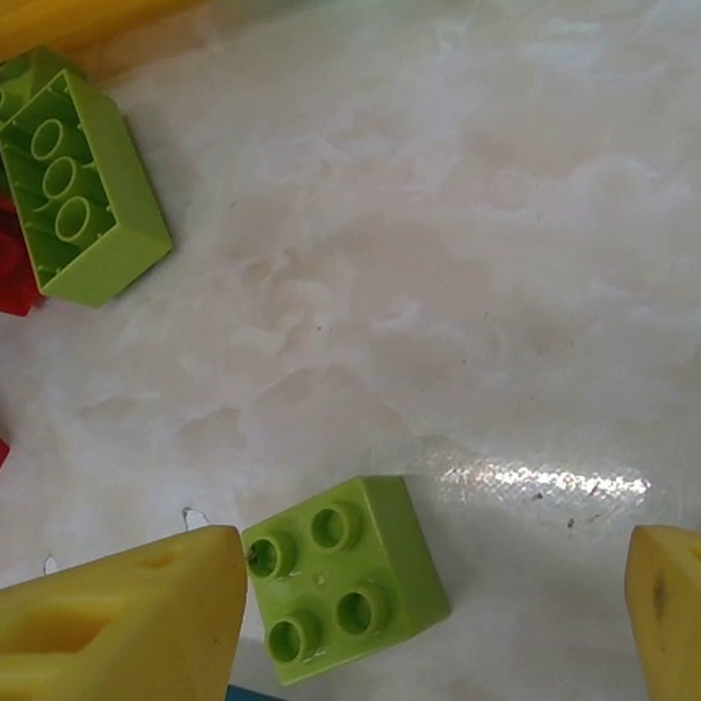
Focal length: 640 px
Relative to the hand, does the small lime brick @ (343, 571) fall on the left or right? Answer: Left.
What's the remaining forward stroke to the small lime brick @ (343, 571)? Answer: 0.8 in.
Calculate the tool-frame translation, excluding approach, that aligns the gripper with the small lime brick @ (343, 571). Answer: Left by 0.7 in; down by 1.0 in.
